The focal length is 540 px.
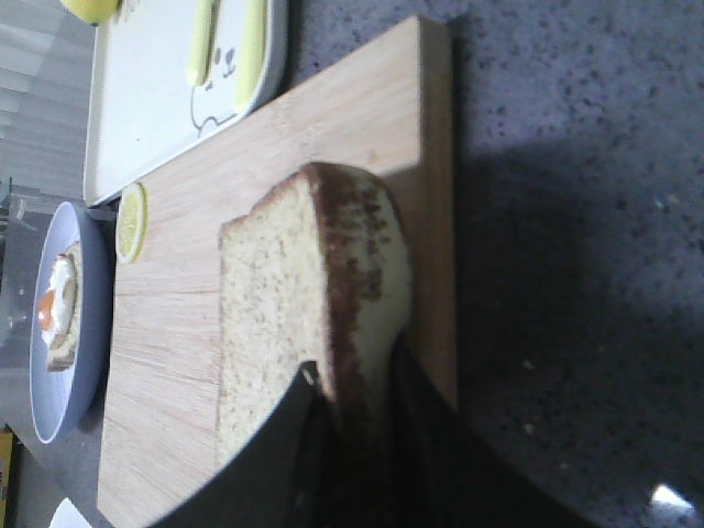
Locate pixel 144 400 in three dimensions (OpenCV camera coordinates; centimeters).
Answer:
(-12.8, 9.4, 34.2)

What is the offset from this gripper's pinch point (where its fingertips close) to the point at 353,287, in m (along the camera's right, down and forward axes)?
(-0.002, -0.025, -0.013)

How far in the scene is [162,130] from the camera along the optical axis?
0.413 metres

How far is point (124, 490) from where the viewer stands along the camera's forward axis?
0.352 meters

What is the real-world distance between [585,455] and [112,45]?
58.0cm

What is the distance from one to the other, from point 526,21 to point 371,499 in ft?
0.466

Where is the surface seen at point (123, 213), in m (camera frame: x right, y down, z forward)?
(-0.167, -0.028, 0.406)

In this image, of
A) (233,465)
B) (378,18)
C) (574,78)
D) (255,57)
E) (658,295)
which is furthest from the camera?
(255,57)

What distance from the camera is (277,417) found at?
8.8cm

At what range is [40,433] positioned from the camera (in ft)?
1.736

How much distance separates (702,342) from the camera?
11.9 cm

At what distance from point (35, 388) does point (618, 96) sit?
632mm

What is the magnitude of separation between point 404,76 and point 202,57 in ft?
0.697

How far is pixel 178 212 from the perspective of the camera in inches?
12.99

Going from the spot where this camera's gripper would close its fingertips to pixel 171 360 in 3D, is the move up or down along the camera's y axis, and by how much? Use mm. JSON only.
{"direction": "down", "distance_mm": 31}

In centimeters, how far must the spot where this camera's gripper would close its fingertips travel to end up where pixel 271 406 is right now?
5.3

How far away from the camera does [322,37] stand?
25.4cm

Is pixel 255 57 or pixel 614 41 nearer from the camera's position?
pixel 614 41

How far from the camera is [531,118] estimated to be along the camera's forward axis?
0.160 m

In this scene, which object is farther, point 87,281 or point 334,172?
point 87,281

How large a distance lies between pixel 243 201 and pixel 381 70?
10.5cm

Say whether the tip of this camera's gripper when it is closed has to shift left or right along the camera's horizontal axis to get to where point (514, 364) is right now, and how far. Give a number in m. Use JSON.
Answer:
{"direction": "right", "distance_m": 0.044}

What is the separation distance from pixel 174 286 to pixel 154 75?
209mm

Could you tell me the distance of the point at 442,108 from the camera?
177 millimetres

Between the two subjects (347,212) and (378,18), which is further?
(378,18)

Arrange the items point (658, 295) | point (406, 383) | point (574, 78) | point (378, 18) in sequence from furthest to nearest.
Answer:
1. point (378, 18)
2. point (574, 78)
3. point (658, 295)
4. point (406, 383)

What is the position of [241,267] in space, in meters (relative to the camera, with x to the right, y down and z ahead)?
(-0.037, 0.006, 0.189)
